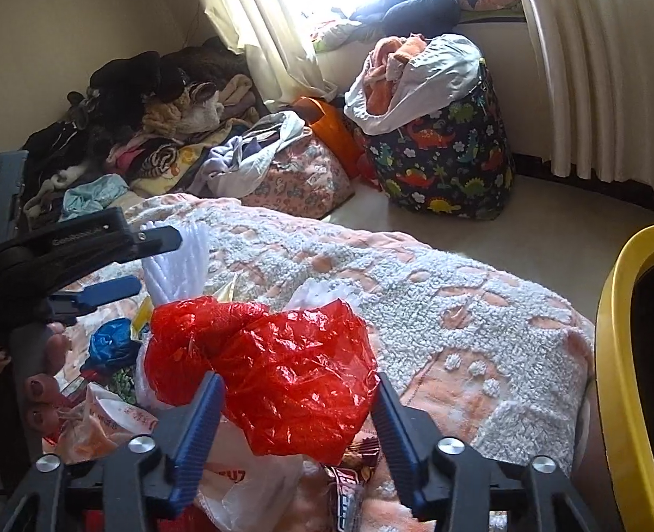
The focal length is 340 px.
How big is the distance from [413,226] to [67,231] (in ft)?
3.726

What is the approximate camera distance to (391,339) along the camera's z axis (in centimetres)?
21.5

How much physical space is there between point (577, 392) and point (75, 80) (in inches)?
103.02

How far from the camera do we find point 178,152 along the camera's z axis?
4.769ft

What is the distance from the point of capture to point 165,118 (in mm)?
1350

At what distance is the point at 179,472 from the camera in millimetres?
62

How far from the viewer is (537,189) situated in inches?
42.52

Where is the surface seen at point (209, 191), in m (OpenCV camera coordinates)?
(-0.484, -0.319, 1.312)

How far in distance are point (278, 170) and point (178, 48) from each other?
1.728 meters

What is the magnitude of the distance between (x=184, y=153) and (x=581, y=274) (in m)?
1.688

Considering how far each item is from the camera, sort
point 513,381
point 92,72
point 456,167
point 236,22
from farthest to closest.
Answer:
point 92,72 > point 236,22 > point 456,167 > point 513,381

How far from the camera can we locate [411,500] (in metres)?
0.062

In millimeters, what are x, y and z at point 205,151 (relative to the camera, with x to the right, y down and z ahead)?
(-580, -574, 1502)

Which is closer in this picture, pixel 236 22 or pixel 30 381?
pixel 30 381

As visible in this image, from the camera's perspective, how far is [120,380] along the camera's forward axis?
213 mm

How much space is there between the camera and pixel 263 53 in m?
1.413

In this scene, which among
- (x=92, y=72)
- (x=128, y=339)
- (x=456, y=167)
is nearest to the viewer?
(x=128, y=339)

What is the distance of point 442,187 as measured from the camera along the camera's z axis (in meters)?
1.024

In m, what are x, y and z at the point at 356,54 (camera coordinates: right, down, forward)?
(0.156, -0.992, 1.333)

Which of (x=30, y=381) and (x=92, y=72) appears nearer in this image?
(x=30, y=381)

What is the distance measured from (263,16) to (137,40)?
1.241m

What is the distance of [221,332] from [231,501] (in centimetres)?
7.7

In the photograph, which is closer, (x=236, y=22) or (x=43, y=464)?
(x=43, y=464)
